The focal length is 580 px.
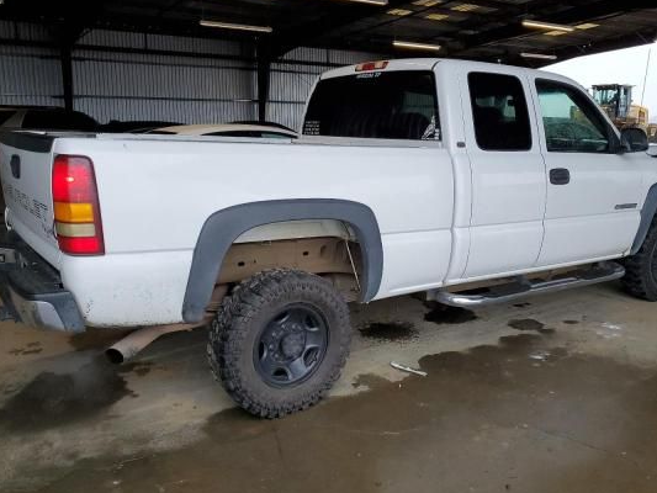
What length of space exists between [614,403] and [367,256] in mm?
1691

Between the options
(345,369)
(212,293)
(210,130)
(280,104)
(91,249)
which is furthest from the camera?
(280,104)

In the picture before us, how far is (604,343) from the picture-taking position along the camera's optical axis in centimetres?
427

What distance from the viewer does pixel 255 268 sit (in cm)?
328

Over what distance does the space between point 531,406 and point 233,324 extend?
1774 mm

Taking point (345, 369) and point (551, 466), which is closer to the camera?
point (551, 466)

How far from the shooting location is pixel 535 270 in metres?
4.13

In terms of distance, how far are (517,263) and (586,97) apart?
4.80 ft

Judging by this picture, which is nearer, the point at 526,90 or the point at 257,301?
the point at 257,301

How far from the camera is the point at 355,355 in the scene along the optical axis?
4.03 meters

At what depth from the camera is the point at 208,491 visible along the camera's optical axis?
2550 millimetres

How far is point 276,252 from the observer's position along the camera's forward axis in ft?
10.9

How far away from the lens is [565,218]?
4090mm

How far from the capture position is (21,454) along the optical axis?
2847 mm

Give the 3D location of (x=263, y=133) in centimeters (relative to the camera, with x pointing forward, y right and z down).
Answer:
(854, -96, -166)

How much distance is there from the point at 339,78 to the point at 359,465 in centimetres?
286

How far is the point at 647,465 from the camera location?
2.71m

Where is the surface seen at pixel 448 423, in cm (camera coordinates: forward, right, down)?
(311, 65, 96)

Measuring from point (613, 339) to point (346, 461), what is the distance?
2641 mm

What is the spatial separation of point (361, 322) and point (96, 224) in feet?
8.67

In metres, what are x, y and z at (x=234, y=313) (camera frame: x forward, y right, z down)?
(2.95, -0.47, 0.34)

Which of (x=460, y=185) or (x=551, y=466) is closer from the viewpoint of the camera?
(x=551, y=466)

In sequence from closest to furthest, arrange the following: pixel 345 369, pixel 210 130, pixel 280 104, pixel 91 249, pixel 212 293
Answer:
pixel 91 249 → pixel 212 293 → pixel 345 369 → pixel 210 130 → pixel 280 104
